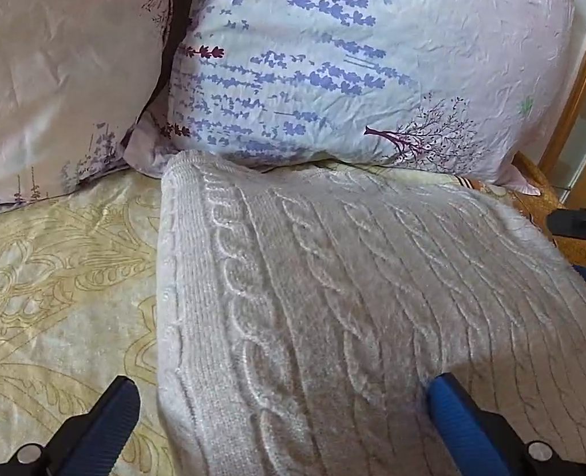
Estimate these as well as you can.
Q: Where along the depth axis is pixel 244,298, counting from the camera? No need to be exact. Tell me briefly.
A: 109 mm, roughly.
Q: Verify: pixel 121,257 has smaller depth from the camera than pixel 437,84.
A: Yes
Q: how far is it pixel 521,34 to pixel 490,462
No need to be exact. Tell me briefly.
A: Roughly 327 mm in a straight line.
